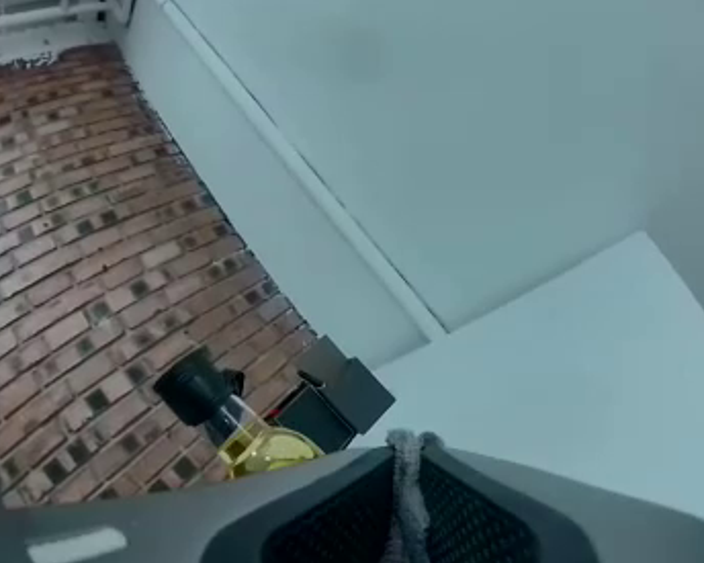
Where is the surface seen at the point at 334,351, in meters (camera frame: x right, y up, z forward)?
(-0.033, -0.122, 0.541)

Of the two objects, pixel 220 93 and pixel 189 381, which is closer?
pixel 189 381

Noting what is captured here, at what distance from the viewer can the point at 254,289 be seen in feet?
2.999

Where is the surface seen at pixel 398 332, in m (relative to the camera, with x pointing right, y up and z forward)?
(0.105, -0.119, 0.704)

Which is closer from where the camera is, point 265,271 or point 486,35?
point 486,35

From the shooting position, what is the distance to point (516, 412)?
9.21 inches

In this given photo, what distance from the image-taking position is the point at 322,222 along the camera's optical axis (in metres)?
0.701

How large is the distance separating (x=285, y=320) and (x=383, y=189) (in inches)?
20.54

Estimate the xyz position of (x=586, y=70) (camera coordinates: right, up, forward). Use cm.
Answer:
(28.5, 28.2, 28.2)

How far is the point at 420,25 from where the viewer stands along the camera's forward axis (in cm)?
39.1

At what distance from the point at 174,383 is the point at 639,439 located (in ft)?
0.859

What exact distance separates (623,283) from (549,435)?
20.2cm

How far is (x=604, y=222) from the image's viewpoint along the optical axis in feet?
1.134

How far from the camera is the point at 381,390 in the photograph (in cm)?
47.9

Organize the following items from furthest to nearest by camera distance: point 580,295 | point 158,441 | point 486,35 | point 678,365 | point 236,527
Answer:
1. point 158,441
2. point 486,35
3. point 580,295
4. point 678,365
5. point 236,527

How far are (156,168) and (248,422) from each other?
104.7 centimetres

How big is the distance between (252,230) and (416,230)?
20.91 inches

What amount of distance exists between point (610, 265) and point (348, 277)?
53.4cm

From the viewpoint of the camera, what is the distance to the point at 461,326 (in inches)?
22.30

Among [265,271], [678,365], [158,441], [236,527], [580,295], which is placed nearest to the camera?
[236,527]

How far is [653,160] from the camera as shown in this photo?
0.270 m

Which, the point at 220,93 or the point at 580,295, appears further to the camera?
the point at 220,93

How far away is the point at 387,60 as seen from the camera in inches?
17.73
